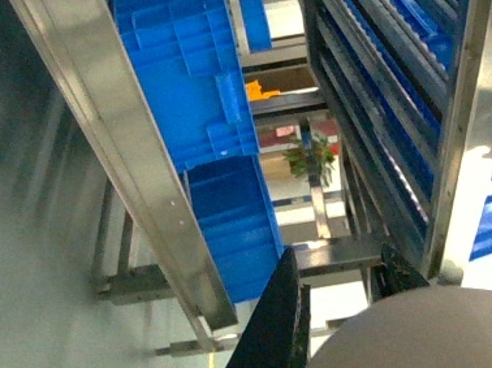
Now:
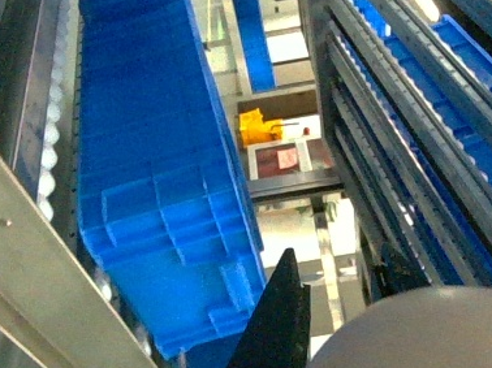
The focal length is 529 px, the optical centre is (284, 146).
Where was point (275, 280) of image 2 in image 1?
on the gripper
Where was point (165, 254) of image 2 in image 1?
[176, 62]
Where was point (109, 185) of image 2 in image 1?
[137, 8]
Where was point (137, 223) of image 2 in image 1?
[157, 31]
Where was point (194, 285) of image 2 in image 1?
[196, 96]
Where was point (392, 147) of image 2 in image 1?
[363, 54]
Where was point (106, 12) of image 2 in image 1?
out of view
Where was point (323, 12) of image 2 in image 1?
out of view
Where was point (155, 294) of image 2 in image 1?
[167, 102]
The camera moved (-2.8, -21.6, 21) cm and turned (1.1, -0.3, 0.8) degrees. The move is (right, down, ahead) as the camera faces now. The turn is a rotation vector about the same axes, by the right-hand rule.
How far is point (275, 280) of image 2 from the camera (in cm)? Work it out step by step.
Same point in image 1: it moves with the camera, so can't triangulate
Depth ~ 9.8 cm
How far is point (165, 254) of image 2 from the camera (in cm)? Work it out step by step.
Same point in image 1: (176, 62)
Lens distortion: small
With the camera's turn undone = (176, 62) rotated by (-1.1, 0.3, -0.8) degrees = (178, 74)
Disparity in y = 74 - 254 = -180 px
Pixels from centre = 74 - 146 = -72 px
Depth = (focal length * move down - pixels from centre * move ahead) / disparity = (529 * (-21.6) - (-72) * 21) / (-180) = (-11426.4 - (-1512)) / (-180) = -9914.4 / (-180) = 55.1 cm
